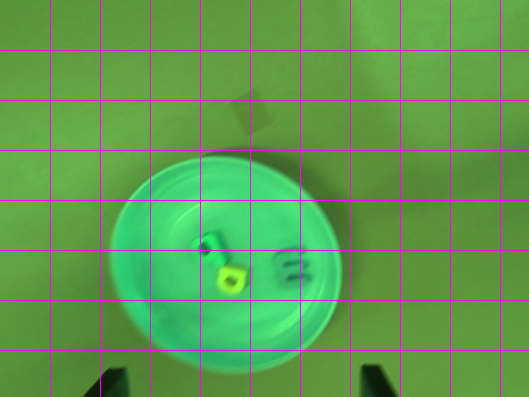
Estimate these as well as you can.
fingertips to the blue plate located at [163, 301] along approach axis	20.1 centimeters
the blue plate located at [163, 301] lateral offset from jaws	left by 9.1 centimeters
